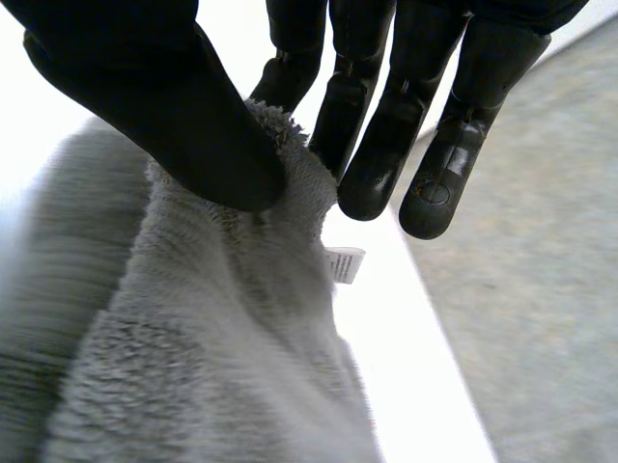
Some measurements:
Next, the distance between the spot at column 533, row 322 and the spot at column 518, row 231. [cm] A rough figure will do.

Roughly 15 cm

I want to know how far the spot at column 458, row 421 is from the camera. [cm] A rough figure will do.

Roughly 46 cm

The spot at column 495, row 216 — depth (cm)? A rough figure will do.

Roughly 66 cm

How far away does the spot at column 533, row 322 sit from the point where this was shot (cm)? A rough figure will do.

Roughly 56 cm

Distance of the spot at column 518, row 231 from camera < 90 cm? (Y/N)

Y

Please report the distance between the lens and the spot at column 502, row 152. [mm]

Roughly 703 mm

